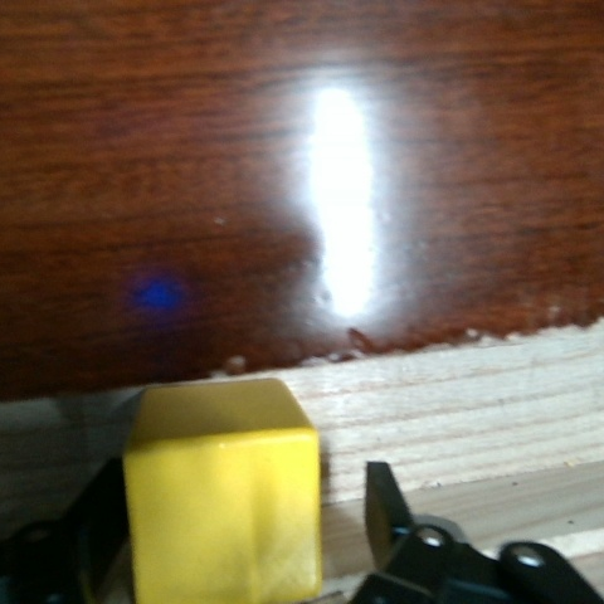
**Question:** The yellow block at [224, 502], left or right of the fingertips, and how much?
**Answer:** 0.3 centimeters to the left.

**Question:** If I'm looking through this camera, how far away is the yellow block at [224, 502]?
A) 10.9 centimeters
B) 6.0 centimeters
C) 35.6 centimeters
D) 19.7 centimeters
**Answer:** A

